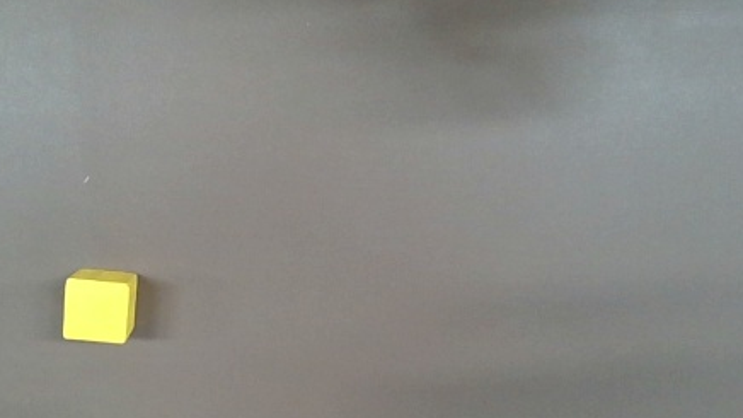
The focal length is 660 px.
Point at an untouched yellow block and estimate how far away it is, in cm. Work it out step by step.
Pixel: (101, 309)
Opposite edges: (96, 341), (103, 270)
Apparent span = √((103 - 96)² + (341 - 270)²) = 71 px
Physical span ≈ 5.8 cm
Distance from the camera = focal length · physical span / apparent span = 660 · 5.8 / 71 = 53.9 cm
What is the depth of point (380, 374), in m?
0.59
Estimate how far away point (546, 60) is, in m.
0.54
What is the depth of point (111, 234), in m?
0.56
